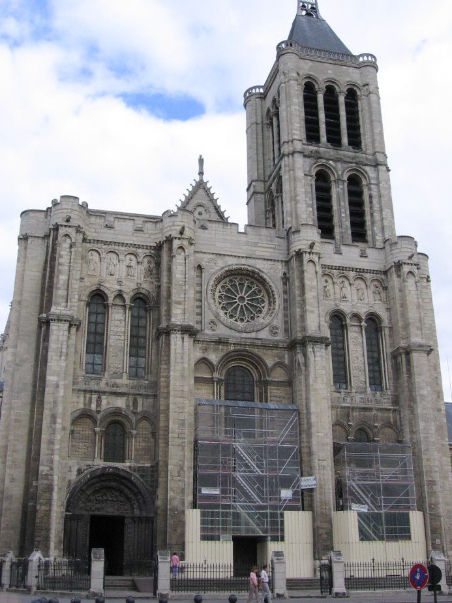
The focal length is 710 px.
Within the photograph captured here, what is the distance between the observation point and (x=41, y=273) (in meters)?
33.4

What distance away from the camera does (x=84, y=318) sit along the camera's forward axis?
1310 inches

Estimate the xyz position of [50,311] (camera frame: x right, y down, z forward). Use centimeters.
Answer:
(-781, 45, 3130)

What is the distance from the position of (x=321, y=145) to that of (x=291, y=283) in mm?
10869

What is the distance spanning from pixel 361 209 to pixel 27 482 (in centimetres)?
2443

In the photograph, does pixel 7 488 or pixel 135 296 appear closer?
pixel 7 488

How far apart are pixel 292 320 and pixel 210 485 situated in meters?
9.65

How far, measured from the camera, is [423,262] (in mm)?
39324

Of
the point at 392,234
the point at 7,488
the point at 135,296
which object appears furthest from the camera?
the point at 392,234

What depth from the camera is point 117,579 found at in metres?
27.9

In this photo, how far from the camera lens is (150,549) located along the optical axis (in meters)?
30.0

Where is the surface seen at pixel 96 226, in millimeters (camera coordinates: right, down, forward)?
(-6426, -3749, 35026)

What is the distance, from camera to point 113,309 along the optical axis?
111ft

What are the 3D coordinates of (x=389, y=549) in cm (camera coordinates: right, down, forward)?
(726, 1100, 3136)

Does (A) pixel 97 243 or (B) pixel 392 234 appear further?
(B) pixel 392 234

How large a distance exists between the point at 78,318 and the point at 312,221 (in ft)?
49.4

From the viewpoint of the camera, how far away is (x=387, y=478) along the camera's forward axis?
3253cm

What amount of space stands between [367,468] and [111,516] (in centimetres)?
1194

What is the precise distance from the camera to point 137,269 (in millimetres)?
34894

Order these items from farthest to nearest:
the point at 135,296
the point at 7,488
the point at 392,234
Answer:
1. the point at 392,234
2. the point at 135,296
3. the point at 7,488

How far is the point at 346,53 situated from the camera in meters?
46.9

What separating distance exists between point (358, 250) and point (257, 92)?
15994 mm

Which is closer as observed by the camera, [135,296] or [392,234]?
[135,296]
